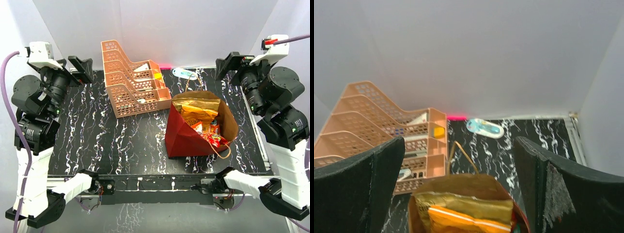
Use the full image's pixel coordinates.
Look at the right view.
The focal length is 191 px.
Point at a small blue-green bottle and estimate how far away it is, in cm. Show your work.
Pixel: (484, 127)
Opposite edges: (466, 122), (503, 133)
Apparent size = √((503 - 466)² + (133 - 122)²) = 39 px
Real size ≈ 17.1 cm
Distance from the camera = focal length · real size / apparent size = 191 · 17.1 / 39 = 83.7 cm
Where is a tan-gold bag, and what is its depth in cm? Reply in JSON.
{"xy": [469, 206], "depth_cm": 39.1}
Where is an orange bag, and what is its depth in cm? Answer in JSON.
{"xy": [469, 224], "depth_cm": 37.8}
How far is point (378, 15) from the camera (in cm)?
60.9
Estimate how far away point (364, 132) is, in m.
0.65
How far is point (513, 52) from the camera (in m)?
0.66
